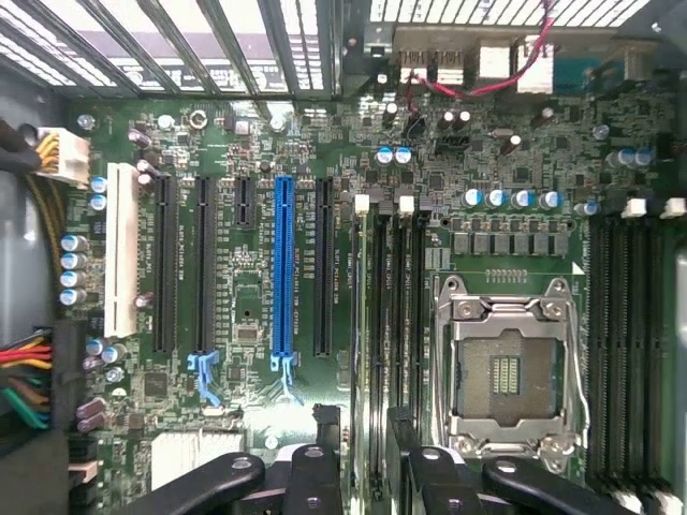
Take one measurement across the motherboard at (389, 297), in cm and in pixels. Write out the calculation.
Real size ~ 31.4 cm
Edge pixels: (67, 308), (665, 289)
Size in the image = sqrt((665 - 67)**2 + (308 - 289)**2) = 598 px
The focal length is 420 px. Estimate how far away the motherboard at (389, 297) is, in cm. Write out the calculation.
Depth = focal length * real size / size in the image = 420 * 31.4 / 598 = 22.1 cm
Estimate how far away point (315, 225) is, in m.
0.221
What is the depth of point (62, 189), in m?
0.215
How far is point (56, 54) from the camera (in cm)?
17.7
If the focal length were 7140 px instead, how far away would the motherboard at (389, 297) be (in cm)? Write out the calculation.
Depth = focal length * real size / size in the image = 7140 * 31.4 / 598 = 374.9 cm
